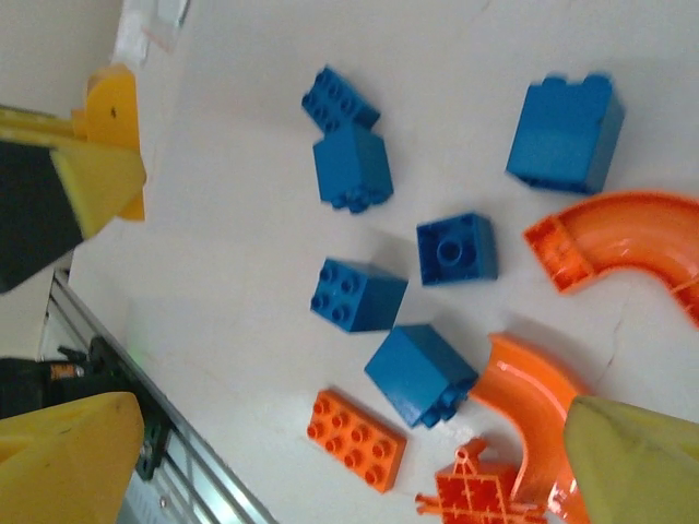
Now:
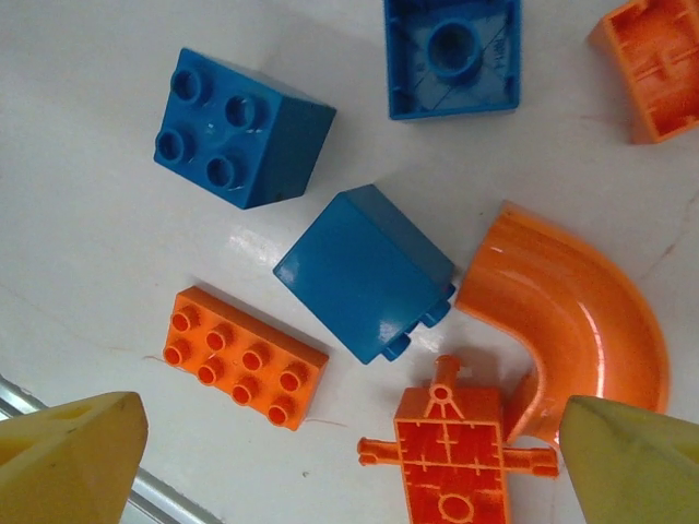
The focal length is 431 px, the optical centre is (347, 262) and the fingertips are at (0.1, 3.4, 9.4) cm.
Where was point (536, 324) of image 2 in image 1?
[522, 411]
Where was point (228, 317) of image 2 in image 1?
[346, 407]
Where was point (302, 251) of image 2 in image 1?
[378, 359]
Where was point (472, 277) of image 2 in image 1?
[482, 379]
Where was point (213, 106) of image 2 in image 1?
[336, 284]
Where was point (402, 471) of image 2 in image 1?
[442, 518]
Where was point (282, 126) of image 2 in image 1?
[370, 291]
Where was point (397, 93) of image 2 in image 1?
[425, 274]
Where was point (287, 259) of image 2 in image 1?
[370, 363]
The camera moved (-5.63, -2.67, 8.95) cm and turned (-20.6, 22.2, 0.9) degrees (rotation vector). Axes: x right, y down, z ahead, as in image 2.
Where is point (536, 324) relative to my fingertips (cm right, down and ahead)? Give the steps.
Same point in image 1: (522, 411)
Lens distortion: small
Corrected for the turn = (522, 411) rotated by (20.6, -22.2, -0.9) degrees = (341, 243)
Parallax in x = 341 - 536 = -195 px
Pixels from centre = 341 - 347 = -6 px
Depth = (focal length * move right - pixels from centre * move ahead) / parallax = (431 * (-5.63) - (-6) * 8.95) / (-195) = (-2426.53 - (-53.7)) / (-195) = -2372.83 / (-195) = 12.2 cm
Right of the camera = (x - centre x) * depth / focal length = (536 - 347) * 12.2 / 431 = 5.3 cm
Down from the camera = (y - centre y) * depth / focal length = (324 - 262) * 12.2 / 431 = 1.8 cm
From the fingertips = (right, down, depth) - fingertips = (5.3, 1.8, 12.2) - (0.1, 3.4, 9.4) = (5.2, -1.6, 2.8) cm
Between the fingers? no
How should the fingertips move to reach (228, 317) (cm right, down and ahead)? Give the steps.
Same point in image 1: (346, 407)
Lens distortion: small
Corrected for the turn = (346, 407) rotated by (20.6, -22.2, -0.9) degrees = (174, 251)
Parallax in y = 251 - 317 = -66 px
Pixels from centre = 251 - 262 = -11 px
Depth = (focal length * move down - pixels from centre * move ahead) / parallax = (431 * (-2.67) - (-11) * 8.95) / (-66) = (-1150.77 - (-98.45)) / (-66) = -1052.32 / (-66) = 15.9 cm
Right of the camera = (x - centre x) * depth / focal length = (228 - 347) * 15.9 / 431 = -4.4 cm
Down from the camera = (y - centre y) * depth / focal length = (317 - 262) * 15.9 / 431 = 2.0 cm
From the fingertips = (right, down, depth) - fingertips = (-4.4, 2.0, 15.9) - (0.1, 3.4, 9.4) = (-4.5, -1.4, 6.5) cm
Between the fingers? no
